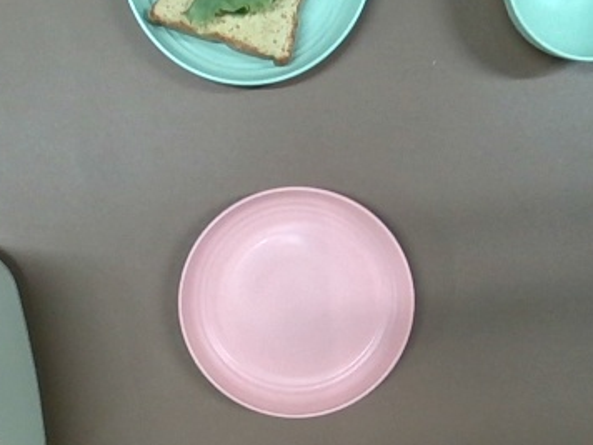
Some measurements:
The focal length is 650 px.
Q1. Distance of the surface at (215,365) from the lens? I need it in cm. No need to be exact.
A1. 55 centimeters.

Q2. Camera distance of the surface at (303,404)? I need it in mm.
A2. Approximately 556 millimeters.

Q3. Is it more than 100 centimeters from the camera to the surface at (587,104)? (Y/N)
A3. N.

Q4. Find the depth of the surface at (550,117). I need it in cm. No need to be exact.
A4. It's about 56 centimeters away.

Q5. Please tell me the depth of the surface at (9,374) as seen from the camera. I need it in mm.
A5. Roughly 494 millimeters from the viewpoint.

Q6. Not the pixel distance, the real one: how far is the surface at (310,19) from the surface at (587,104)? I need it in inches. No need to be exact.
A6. 10 inches or so.

